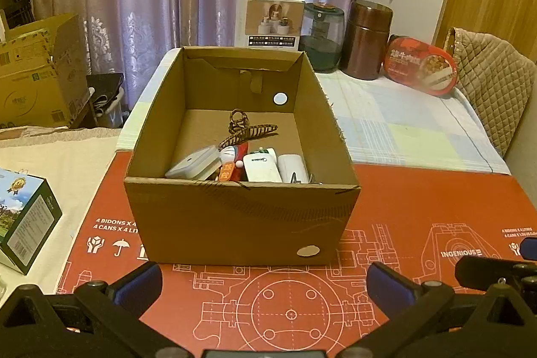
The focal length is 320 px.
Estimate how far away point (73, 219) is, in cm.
69.6
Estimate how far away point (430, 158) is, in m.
0.542
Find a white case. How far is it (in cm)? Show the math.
Position in the image: (261, 169)
Edges: (244, 166), (277, 168)
Size in pixels = √((277 − 244)² + (168 − 166)²) = 33 px
Real size ≈ 4.2 cm
Depth = focal length × real size / size in pixels = 320 × 4.2 / 33 = 40.7 cm
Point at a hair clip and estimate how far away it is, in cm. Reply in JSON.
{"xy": [246, 128], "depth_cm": 50.5}
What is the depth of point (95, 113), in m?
1.365
